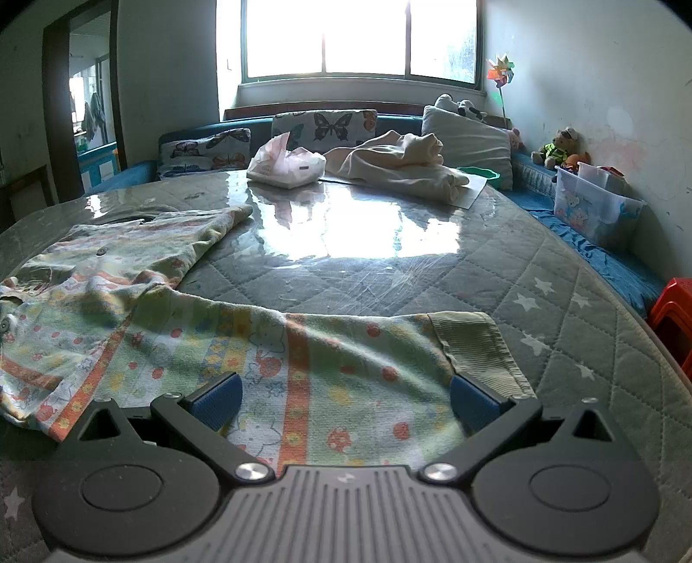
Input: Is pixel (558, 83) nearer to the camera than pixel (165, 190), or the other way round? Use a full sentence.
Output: Of pixel (558, 83) and pixel (165, 190), the one nearer the lens is pixel (165, 190).
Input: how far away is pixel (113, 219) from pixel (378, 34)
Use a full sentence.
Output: Taking depth into account, pixel (378, 34) and pixel (113, 219) are 275.0 cm apart.
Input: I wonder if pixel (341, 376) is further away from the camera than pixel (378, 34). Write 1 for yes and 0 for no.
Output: 0
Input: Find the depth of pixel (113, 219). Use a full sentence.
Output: The camera is separated from pixel (113, 219) by 40.1 cm.
